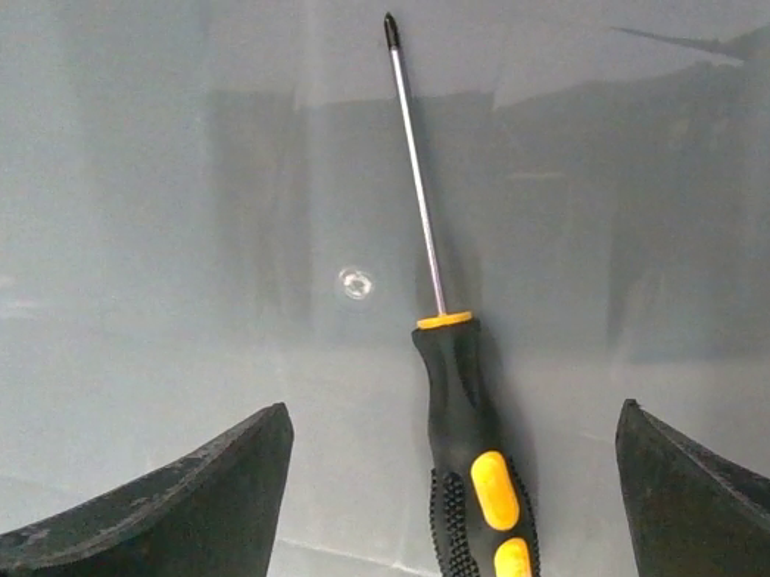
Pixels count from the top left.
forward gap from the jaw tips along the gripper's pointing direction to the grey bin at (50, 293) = 4.2 cm
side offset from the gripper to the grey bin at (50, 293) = 11.2 cm left
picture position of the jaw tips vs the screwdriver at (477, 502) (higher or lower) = higher
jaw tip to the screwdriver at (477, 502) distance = 2.1 cm
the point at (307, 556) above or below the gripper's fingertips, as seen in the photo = below
